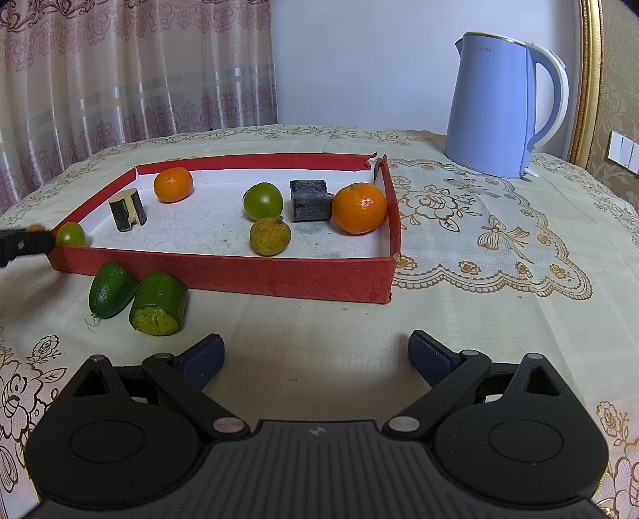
Would you say pixel x=95, y=145 or pixel x=332, y=208 is farther from the camera? Reply in plain English.

Pixel x=95, y=145 sits farther back.

Would you say pixel x=157, y=73 or pixel x=356, y=208 is farther from the camera? Reply in plain English.

Pixel x=157, y=73 sits farther back.

Would you say pixel x=180, y=50 or pixel x=246, y=198 is farther from the camera? Reply in plain English.

Pixel x=180, y=50 sits farther back.

Distance of pixel x=332, y=208 relative to pixel x=157, y=73? Reply in plain English.

Looks like 101.3 cm.

How far is pixel x=328, y=249 from where the picture was taken? Reply in plain English.

Maybe 23.1 cm.

Straight-line distance, pixel x=95, y=145 to pixel x=180, y=50? Reply in plain English.

Roughly 45.6 cm.

